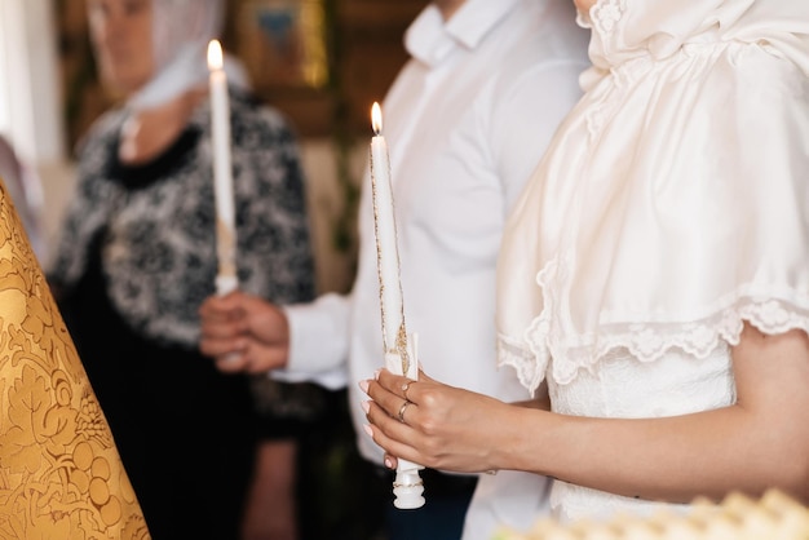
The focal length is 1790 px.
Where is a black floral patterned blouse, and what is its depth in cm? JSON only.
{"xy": [184, 222], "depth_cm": 274.3}
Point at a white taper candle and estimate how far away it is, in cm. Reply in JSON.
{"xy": [221, 172], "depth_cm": 192.7}
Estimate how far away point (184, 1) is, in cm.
295.5
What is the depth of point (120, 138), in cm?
302.1
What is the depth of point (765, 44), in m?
1.480
